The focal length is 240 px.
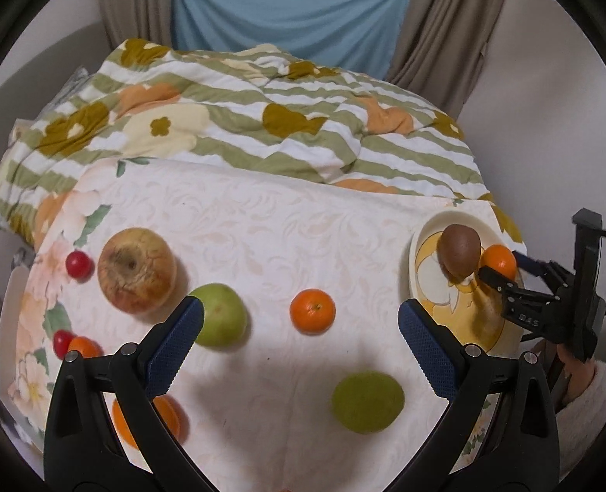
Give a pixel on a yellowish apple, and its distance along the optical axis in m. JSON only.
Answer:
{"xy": [136, 271], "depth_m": 0.144}

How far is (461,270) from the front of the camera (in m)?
0.215

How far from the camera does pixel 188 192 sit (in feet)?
0.813

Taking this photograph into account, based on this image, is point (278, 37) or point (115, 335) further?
point (278, 37)

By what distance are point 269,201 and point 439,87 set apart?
134.5 cm

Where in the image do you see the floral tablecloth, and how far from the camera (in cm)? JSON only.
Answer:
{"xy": [264, 234], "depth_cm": 23.7}

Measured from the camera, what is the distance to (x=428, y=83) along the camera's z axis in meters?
0.956

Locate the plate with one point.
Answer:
(415,261)

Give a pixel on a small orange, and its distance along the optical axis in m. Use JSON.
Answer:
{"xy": [312, 311], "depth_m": 0.179}

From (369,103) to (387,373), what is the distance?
2.577 feet

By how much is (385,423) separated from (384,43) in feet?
5.025

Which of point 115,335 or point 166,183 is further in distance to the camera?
point 166,183

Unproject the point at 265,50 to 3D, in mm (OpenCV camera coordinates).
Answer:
(-174, -908, 831)

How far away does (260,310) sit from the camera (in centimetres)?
20.1

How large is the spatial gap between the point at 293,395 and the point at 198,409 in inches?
3.22

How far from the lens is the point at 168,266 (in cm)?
16.5

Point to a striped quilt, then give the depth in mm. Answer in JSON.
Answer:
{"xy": [264, 123], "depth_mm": 572}

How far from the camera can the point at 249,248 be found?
22.8 cm

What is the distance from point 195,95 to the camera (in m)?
0.621

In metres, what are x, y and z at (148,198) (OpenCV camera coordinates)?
(-0.184, -0.055, 0.237)

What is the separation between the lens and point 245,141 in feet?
1.859

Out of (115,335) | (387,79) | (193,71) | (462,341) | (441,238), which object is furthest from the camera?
(387,79)
